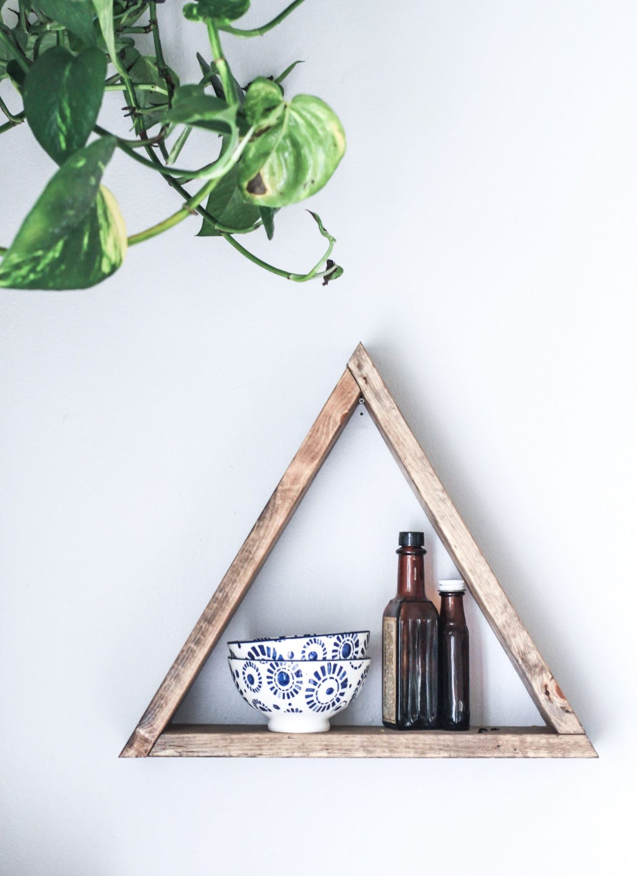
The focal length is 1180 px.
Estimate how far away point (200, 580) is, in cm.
112.7
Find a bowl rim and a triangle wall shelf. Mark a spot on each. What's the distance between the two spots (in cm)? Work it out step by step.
Bowl rim: pixel (297, 637), depth ~ 101.7 cm
Triangle wall shelf: pixel (361, 736), depth ~ 100.7 cm
Offset across the image ~ 9.9 cm
Depth offset = 101.7 - 100.7 = 1.0 cm
Total distance = sqrt(offset across the image**2 + depth offset**2) = sqrt(9.9**2 + 1.0**2) = 10.0 cm
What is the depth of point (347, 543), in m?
1.130
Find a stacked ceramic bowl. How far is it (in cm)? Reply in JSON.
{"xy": [301, 677], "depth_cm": 100.4}
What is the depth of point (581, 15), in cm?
118.2
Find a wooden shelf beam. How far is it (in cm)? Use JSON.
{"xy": [367, 742], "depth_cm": 100.4}
